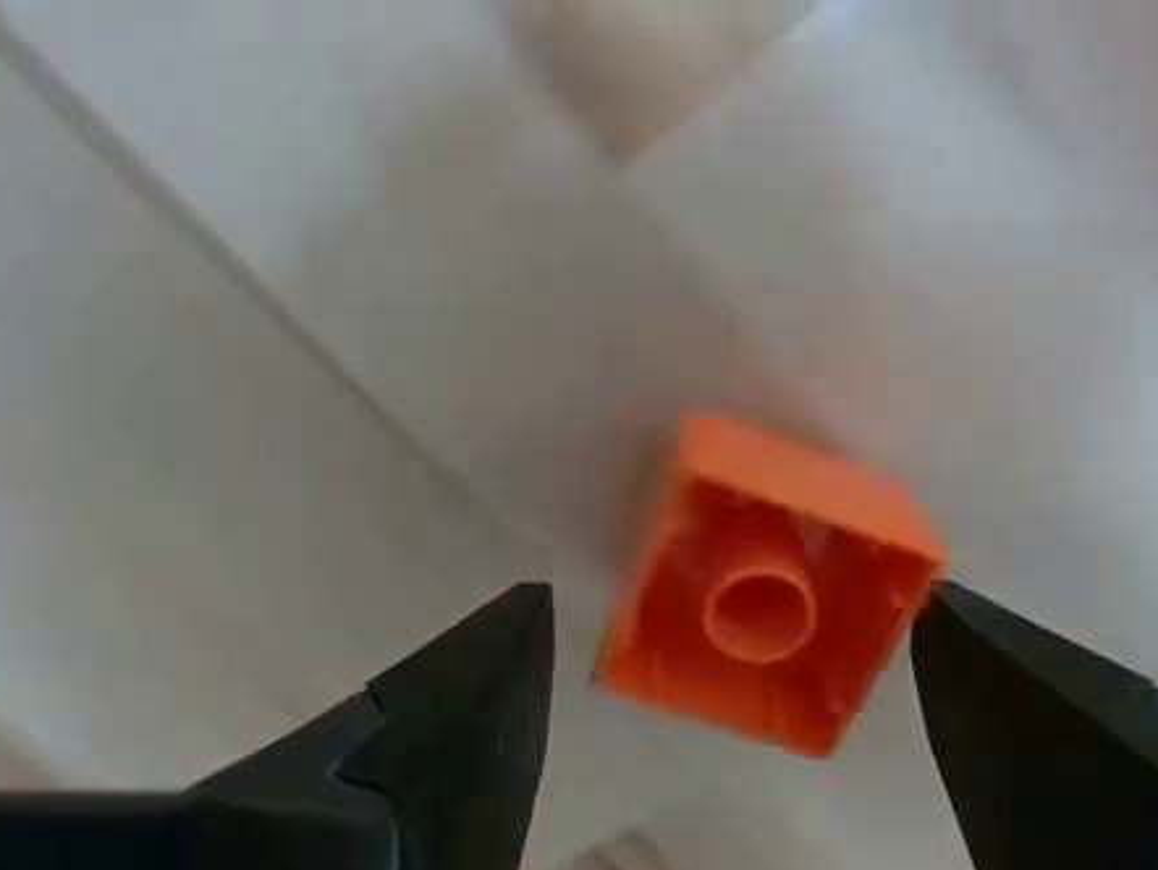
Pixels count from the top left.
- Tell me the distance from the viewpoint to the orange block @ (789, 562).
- 96 millimeters
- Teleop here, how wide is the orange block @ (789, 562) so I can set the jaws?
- 32 millimeters
